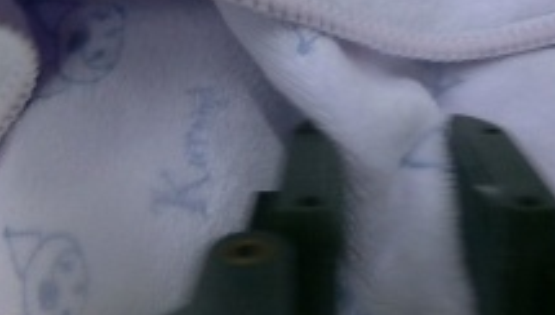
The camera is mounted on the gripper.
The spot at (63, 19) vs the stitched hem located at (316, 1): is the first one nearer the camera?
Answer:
no
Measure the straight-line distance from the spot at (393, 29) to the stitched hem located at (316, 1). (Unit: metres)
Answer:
0.017 metres
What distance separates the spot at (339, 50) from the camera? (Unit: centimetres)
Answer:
9.6 centimetres
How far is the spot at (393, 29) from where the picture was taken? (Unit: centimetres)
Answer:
10.0 centimetres
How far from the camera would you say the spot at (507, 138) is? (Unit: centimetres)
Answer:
8.7 centimetres
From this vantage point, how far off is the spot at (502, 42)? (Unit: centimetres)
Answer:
9.8 centimetres
